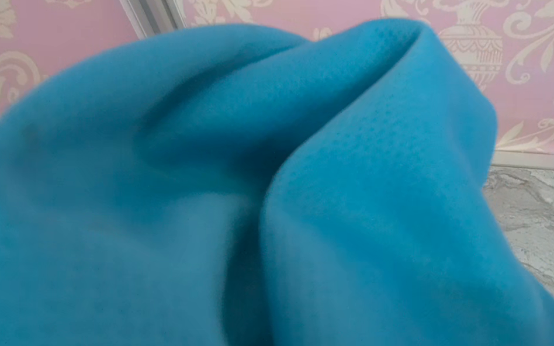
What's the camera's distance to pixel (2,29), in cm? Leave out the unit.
30.1

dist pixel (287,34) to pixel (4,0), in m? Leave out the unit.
0.302

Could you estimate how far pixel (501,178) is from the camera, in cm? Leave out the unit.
42.4

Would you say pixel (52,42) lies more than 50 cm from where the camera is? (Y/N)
N

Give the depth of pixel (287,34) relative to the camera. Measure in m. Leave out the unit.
0.091

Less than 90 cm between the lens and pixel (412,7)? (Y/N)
Y

